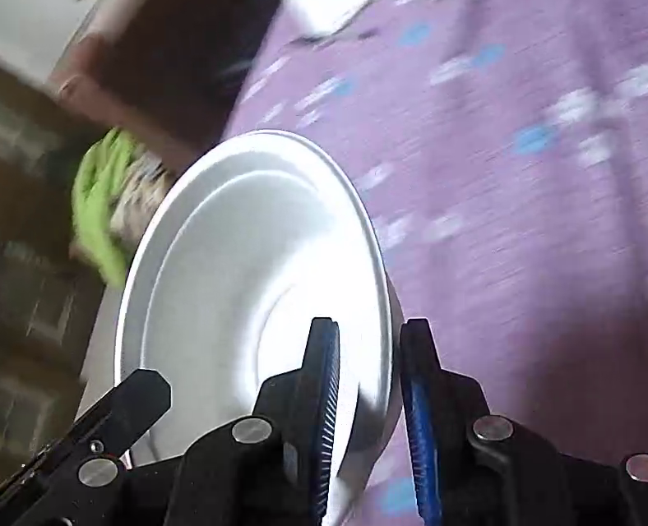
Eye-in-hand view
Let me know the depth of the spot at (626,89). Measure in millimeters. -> 226 mm.
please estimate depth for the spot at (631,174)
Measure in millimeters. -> 211 mm.
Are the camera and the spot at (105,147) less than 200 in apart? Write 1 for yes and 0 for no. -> 1
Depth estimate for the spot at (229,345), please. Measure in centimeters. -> 20.0 cm.
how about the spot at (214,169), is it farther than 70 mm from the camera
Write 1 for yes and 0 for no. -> 1
